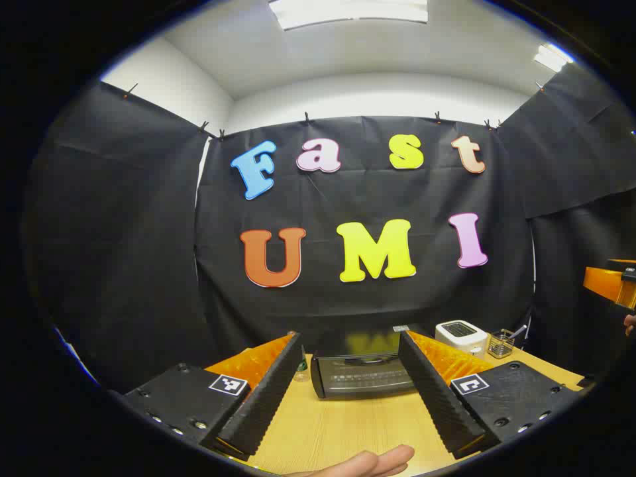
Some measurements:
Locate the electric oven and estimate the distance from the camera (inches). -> <362, 374>, 16 in
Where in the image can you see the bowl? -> Not visible.
